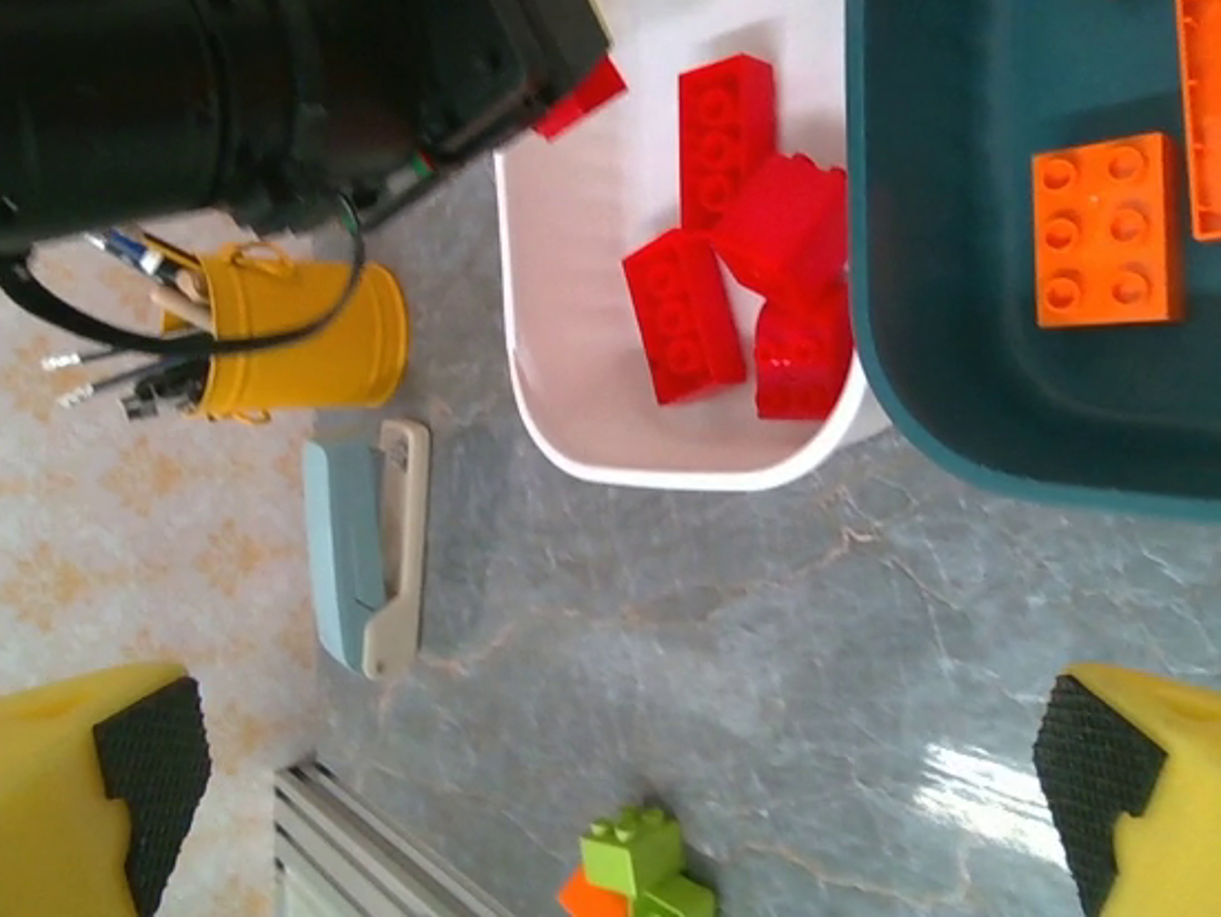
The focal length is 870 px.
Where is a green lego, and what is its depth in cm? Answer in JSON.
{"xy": [636, 851], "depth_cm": 35.8}
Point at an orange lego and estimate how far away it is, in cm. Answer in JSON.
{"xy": [1104, 238], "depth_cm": 22.9}
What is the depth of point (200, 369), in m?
0.499
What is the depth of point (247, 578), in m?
0.674
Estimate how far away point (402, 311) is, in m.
0.530
